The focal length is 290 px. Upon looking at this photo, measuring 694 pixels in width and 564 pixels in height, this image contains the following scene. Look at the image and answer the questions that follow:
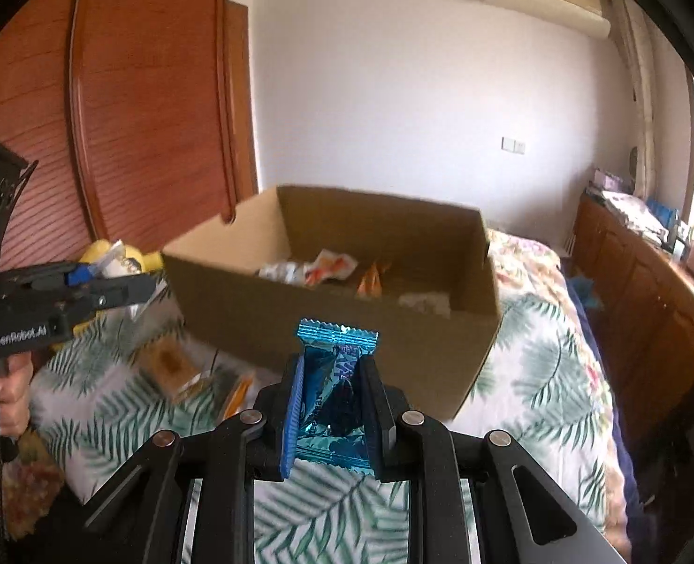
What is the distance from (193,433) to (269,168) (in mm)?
2329

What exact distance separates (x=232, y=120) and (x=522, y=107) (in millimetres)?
1747

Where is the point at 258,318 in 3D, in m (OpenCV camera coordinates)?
(-0.074, 0.030, 0.232)

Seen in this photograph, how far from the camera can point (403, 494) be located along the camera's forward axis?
0.174 metres

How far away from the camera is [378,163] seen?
1934mm

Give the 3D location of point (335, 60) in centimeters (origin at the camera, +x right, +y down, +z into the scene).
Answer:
(-5.5, -155.2, 158.5)

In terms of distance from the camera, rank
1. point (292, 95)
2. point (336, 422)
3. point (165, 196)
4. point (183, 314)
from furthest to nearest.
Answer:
1. point (292, 95)
2. point (165, 196)
3. point (183, 314)
4. point (336, 422)

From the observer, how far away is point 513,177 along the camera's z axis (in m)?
1.658

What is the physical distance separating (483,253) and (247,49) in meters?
2.416

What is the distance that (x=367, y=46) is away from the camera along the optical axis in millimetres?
1473

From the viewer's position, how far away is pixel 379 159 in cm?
192.0

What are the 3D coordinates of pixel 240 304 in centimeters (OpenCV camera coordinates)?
(-8.9, 1.9, 23.0)

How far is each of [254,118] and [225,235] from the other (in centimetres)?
217.2

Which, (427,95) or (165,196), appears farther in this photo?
(427,95)

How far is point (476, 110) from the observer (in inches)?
59.38

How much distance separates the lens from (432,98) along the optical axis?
1563 mm

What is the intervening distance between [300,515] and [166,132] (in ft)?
3.780

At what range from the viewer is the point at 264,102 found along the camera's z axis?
1895mm

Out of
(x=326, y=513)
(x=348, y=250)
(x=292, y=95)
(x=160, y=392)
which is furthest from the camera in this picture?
(x=292, y=95)

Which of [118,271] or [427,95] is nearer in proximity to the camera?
[118,271]

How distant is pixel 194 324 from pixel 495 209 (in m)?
2.048

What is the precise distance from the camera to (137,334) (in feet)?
1.012

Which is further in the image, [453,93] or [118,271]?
[453,93]
